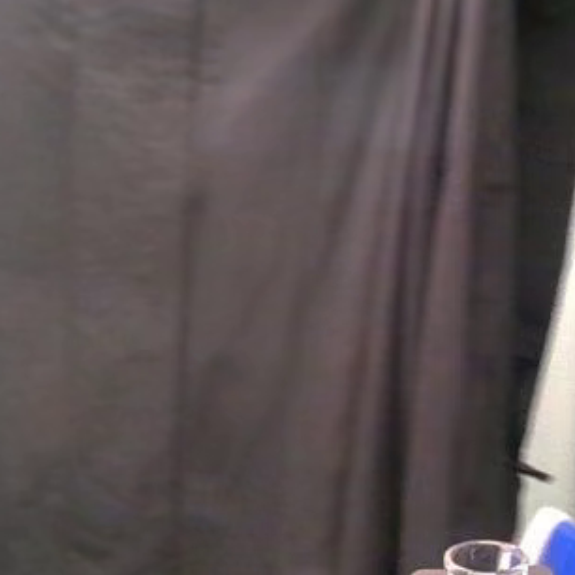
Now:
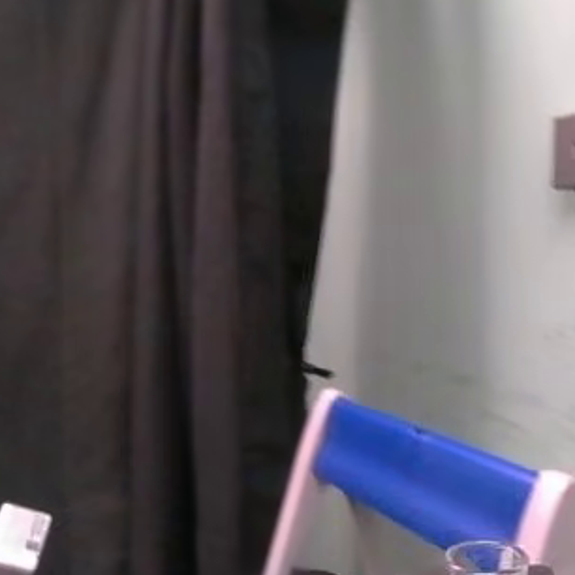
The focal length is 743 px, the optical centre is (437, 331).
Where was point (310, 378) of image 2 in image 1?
[526, 479]
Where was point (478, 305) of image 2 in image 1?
out of view
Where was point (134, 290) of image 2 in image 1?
[362, 374]
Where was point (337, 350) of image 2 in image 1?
[556, 454]
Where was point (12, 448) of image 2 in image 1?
[237, 515]
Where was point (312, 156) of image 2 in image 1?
[548, 252]
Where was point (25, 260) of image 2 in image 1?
[269, 337]
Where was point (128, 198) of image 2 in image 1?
[367, 285]
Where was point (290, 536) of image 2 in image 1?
out of view
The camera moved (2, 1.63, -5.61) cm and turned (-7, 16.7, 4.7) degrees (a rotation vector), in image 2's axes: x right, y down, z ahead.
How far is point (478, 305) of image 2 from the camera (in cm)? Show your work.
In image 1: out of view, so can't triangulate
Estimated depth ≈ 109.5 cm
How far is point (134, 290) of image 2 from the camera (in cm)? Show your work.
In image 1: (362, 374)
Lens distortion: small
Without the rotation = (362, 374) rotated by (7, -16.7, -4.7) degrees = (130, 298)
Parallax in y = 298 − 290 = 8 px, too small to triangulate
Estimated depth ≈ 109.4 cm
